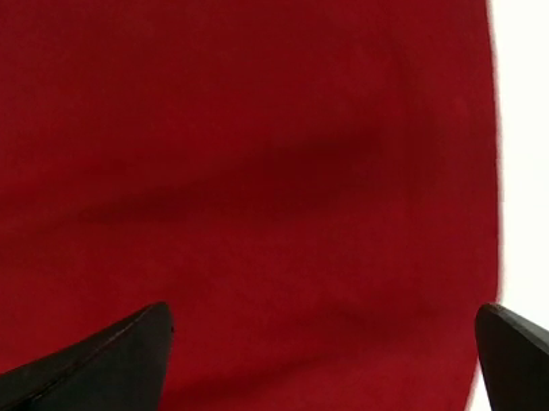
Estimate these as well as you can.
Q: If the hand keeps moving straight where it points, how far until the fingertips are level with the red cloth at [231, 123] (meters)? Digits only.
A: 0.074
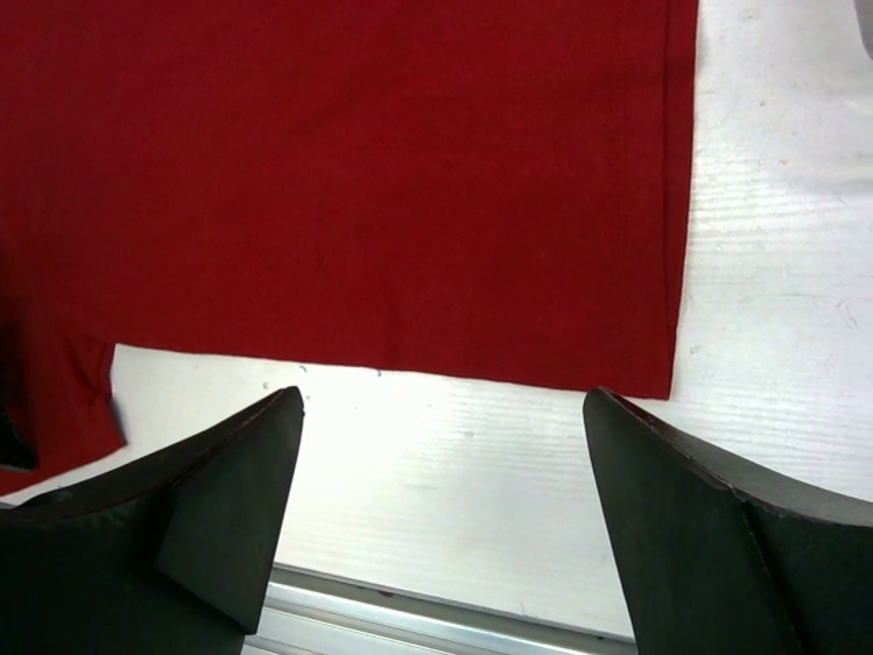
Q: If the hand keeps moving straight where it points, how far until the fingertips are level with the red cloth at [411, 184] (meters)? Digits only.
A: 0.172
